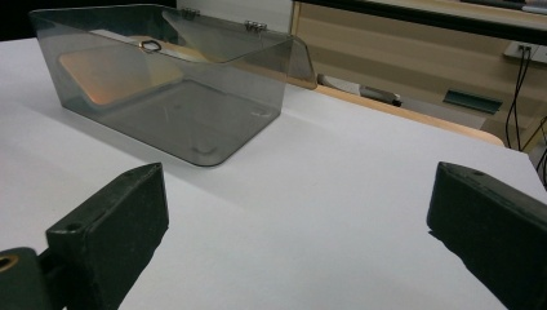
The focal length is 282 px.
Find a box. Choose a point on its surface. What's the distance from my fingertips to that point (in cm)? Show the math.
Where the fingertips would meet: at (294, 171), depth ≈ 11.2 cm
Box: at (174, 83), depth ≈ 22.2 cm
Ahead = object depth - fingertip depth = 22.2 - 11.2 = 11.0 cm
Right of the fingertips ≈ -8.7 cm
Down from the fingertips ≈ -6.3 cm
Straight-line distance = √(ahead² + right² + down²) = √(11.0² + (-8.7)² + (-6.3)²) = 15.4 cm
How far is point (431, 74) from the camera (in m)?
1.247
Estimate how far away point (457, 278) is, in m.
0.192
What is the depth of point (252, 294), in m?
0.166
